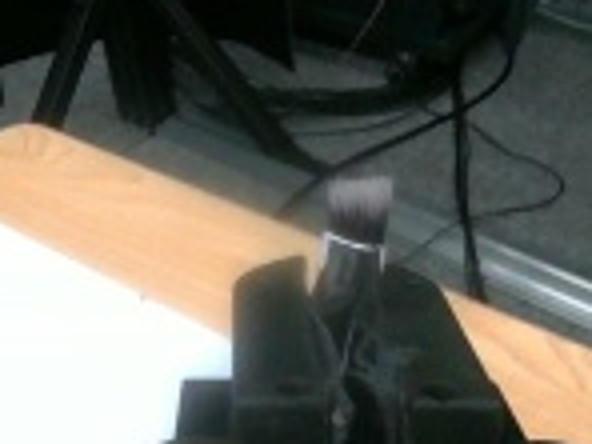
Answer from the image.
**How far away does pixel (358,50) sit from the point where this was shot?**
Roughly 1.676 m.

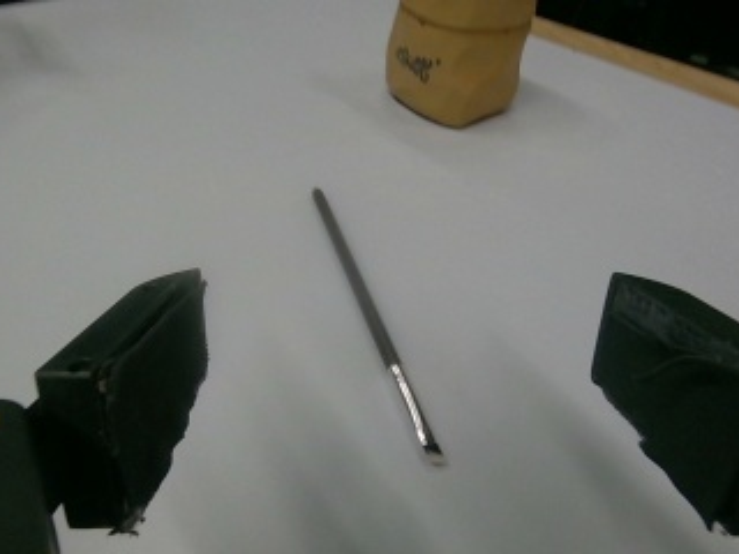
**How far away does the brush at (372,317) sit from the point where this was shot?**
Roughly 0.199 m.

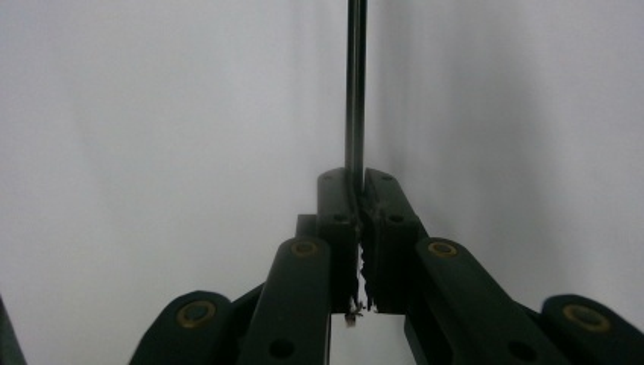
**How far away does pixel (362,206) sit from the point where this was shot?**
Roughly 0.091 m.

